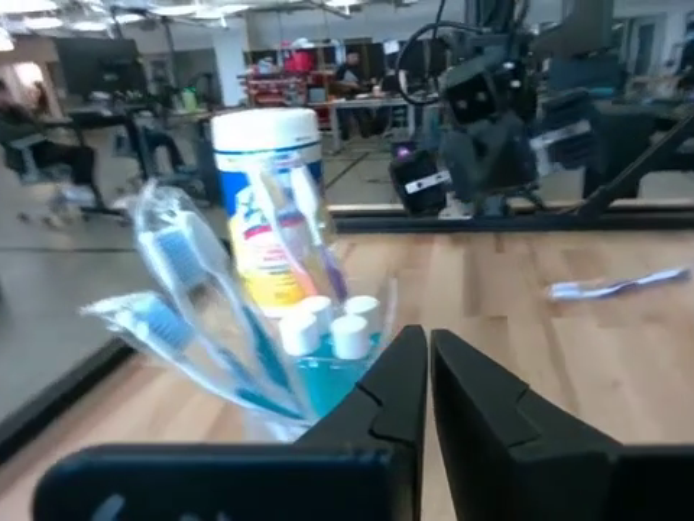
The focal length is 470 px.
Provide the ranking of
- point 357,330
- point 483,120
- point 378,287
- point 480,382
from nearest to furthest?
point 480,382, point 357,330, point 483,120, point 378,287

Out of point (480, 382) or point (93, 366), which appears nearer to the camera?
point (480, 382)

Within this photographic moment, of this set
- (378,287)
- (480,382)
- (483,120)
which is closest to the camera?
(480,382)

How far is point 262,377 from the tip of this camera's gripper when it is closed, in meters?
0.169

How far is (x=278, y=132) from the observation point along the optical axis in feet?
1.500

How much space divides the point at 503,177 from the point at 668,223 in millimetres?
444

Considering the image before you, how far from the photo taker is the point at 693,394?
0.337 metres

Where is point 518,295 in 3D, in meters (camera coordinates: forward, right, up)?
(0.518, 0.195, -0.040)

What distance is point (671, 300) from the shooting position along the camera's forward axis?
47.3 cm

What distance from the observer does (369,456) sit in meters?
0.035

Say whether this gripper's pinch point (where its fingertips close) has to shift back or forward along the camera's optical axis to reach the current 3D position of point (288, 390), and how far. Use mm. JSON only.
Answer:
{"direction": "forward", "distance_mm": 162}

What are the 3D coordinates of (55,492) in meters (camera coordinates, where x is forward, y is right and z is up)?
(0.038, -0.022, -0.018)

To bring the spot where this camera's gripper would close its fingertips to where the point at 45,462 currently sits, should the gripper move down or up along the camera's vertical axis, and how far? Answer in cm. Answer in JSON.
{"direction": "down", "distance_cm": 12.5}

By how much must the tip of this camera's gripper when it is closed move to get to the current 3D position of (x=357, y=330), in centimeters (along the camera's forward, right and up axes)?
(19.1, -1.1, -2.4)

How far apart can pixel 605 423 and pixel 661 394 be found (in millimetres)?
62

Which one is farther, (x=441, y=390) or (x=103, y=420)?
(x=103, y=420)

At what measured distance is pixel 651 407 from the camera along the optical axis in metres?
0.331

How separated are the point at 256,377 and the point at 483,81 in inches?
12.70

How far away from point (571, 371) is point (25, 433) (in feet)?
1.428

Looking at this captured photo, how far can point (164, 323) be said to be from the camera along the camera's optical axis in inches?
7.65

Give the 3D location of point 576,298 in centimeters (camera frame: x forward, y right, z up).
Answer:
(49.6, 25.3, -4.2)

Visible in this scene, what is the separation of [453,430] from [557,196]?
0.707m

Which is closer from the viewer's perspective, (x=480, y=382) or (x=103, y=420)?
(x=480, y=382)

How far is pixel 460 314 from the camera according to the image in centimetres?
49.0

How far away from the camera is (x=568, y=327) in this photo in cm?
44.6

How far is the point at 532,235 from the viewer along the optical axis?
2.277ft

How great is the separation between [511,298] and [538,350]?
0.105 m
